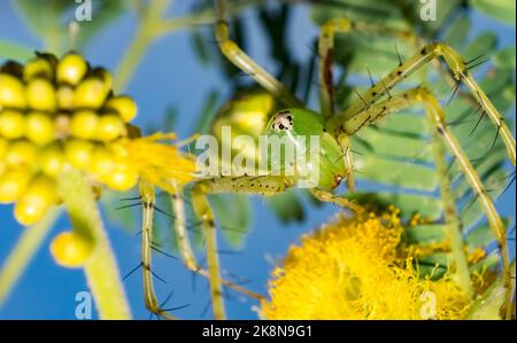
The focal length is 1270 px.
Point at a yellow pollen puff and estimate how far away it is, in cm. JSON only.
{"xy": [357, 275], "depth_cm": 8.1}
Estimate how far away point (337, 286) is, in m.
0.081
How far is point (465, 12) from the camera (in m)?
0.089
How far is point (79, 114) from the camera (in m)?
0.062
